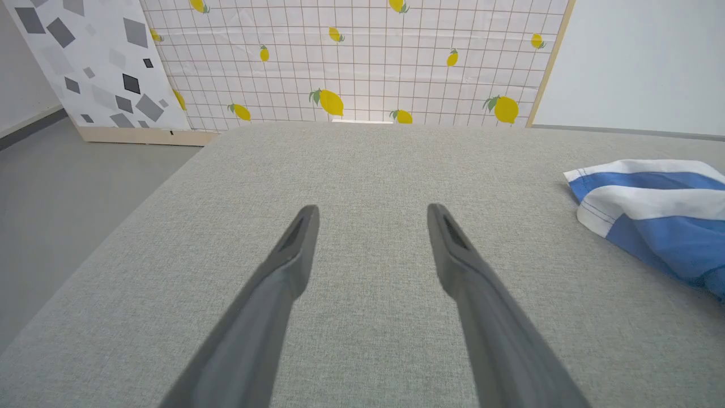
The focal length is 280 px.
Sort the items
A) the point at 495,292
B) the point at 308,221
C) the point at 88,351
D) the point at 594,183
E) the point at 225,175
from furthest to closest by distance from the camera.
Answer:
the point at 225,175
the point at 594,183
the point at 88,351
the point at 308,221
the point at 495,292

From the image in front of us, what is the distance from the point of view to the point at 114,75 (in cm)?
95.1

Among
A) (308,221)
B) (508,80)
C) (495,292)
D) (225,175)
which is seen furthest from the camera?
(508,80)

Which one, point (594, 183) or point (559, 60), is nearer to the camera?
point (594, 183)

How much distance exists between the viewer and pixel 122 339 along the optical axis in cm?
19.7

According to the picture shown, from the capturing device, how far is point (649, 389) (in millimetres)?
161

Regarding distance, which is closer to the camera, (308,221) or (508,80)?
(308,221)

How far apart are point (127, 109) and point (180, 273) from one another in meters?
1.157

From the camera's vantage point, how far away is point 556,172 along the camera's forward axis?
0.329 meters

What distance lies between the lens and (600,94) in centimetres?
98.9

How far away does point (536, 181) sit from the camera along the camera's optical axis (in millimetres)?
314

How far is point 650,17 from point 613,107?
1.009ft

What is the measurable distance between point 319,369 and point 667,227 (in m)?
0.284

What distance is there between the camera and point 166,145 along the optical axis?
3.740ft

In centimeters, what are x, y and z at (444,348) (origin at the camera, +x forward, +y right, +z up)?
(18.5, 5.8, -10.6)

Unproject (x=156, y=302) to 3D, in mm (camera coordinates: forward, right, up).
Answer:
(218, -166, -89)

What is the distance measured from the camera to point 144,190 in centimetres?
92.6

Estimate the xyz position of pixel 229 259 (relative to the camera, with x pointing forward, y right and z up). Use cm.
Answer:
(24.5, -11.7, -6.0)

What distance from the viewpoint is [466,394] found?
0.545 feet

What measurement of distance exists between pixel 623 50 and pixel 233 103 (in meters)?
1.366

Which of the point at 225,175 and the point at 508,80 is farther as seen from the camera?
the point at 508,80

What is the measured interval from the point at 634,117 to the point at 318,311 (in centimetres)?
142.6

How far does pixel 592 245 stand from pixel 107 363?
40.0 centimetres
